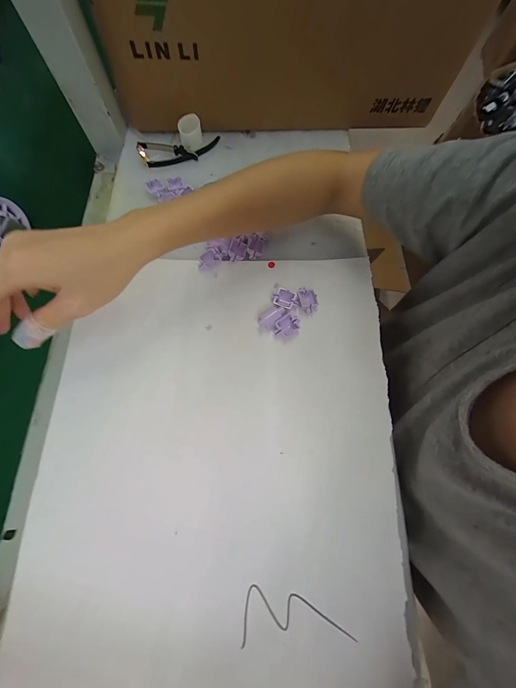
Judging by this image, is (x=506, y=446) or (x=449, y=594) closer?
(x=506, y=446)

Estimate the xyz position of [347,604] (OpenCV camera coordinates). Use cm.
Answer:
(7.9, 23.0, 24.2)

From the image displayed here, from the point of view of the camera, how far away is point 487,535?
174 mm

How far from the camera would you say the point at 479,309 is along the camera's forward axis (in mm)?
199

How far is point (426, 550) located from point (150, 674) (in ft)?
0.76

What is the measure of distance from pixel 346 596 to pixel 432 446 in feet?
0.52

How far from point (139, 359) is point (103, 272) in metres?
0.12

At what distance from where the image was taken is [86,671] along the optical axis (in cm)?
19.8

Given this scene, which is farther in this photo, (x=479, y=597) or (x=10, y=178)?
(x=10, y=178)

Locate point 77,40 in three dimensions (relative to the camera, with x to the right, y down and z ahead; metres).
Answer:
(-0.173, -0.290, 0.262)

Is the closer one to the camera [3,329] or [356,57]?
[3,329]

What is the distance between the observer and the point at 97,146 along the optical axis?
35.1 centimetres

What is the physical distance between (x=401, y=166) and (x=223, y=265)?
0.18 metres

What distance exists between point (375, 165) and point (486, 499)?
0.26m

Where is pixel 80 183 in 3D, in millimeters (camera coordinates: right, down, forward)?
(-292, -264, 450)

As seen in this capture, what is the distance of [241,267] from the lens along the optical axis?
0.31 metres

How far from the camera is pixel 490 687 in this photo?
0.502ft

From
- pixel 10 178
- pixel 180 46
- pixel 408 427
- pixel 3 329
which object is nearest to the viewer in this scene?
pixel 3 329

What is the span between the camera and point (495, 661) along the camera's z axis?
15.6 cm

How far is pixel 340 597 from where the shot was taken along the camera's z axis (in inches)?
9.65

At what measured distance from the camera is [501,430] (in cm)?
17.8

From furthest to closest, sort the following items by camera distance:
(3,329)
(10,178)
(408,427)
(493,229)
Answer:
1. (10,178)
2. (408,427)
3. (3,329)
4. (493,229)

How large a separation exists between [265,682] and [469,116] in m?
1.13
